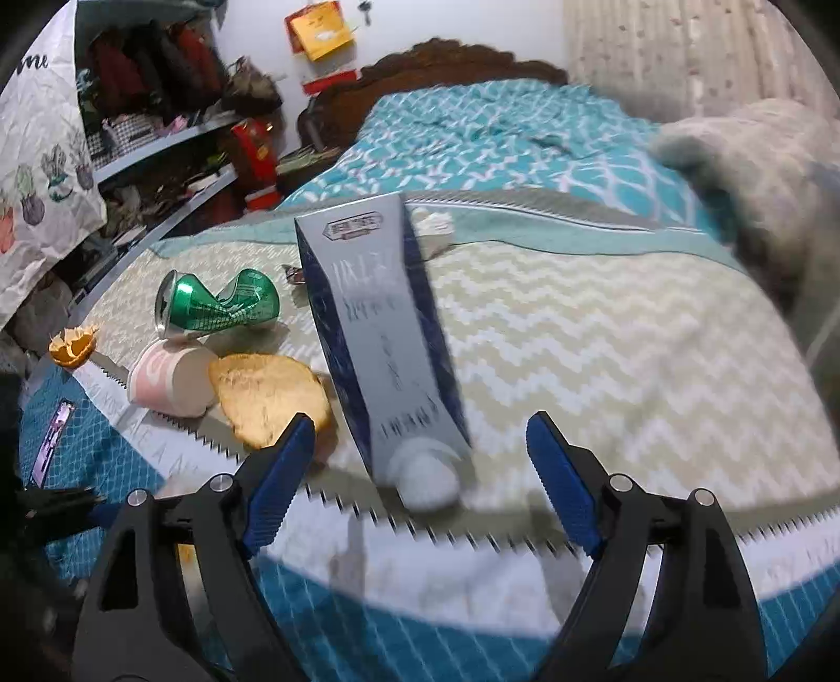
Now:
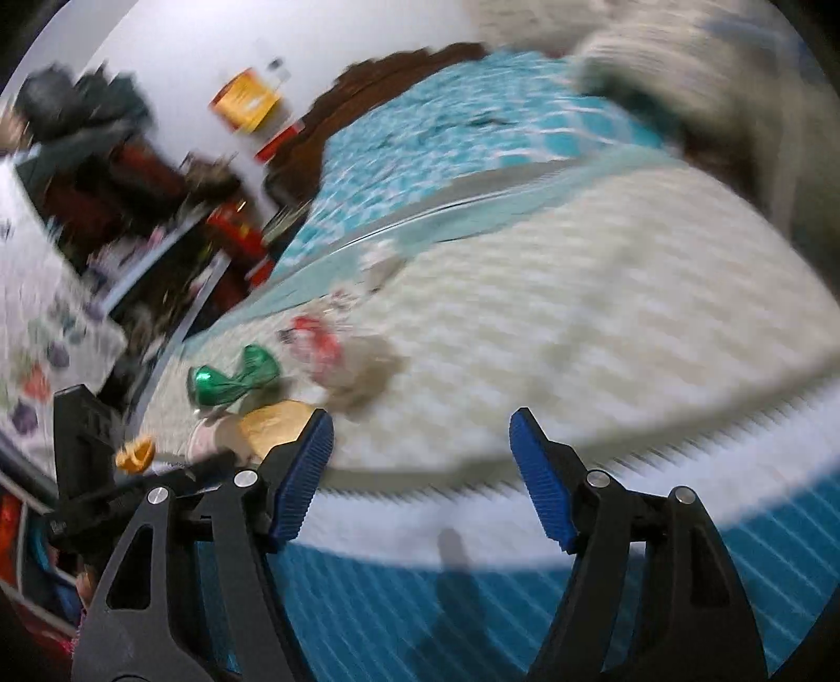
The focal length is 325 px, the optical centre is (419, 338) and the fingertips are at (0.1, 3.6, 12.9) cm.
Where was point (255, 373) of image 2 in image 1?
[251, 307]
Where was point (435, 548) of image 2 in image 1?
[426, 597]
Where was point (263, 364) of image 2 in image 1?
[264, 299]
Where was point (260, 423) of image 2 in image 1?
[237, 371]
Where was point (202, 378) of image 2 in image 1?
[183, 290]
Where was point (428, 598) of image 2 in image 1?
[408, 648]
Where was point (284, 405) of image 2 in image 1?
[274, 359]
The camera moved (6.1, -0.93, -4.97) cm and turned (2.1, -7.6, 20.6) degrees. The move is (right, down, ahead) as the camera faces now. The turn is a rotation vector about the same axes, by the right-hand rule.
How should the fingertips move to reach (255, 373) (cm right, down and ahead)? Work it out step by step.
In image 1: (251, 307)
Lens distortion: significant, but it mostly cancels in the depth
Corrected for the turn = (251, 307) rotated by (-2.1, 7.6, -20.6) degrees = (303, 370)
Parallax in x = 303 - 255 = 48 px
Pixels from centre = 303 - 419 = -116 px
Depth = (focal length · move right - pixels from centre · move ahead) / parallax = (325 · 6.1 - (-116) · (-4.97)) / 48 = (1982.5 - 576.52) / 48 = 1405.98 / 48 = 29.3 cm
Right of the camera ≈ -16.4 cm
Down from the camera ≈ 3.5 cm
Offset = (right, down, depth) - fingertips = (-16.4, 3.5, 29.3) - (0.1, 3.6, 12.9) = (-16.5, -0.1, 16.4) cm
Would closing now pinch that exact spot? no
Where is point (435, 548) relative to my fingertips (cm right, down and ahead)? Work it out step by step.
In image 1: (426, 597)
Lens distortion: too large to triangulate
Estimated depth ≈ 14.6 cm
Right of the camera ≈ 0.8 cm
Down from the camera ≈ 11.2 cm
Offset = (right, down, depth) - fingertips = (0.8, 11.2, 14.6) - (0.1, 3.6, 12.9) = (0.7, 7.6, 1.7) cm
Would closing now pinch that exact spot? no
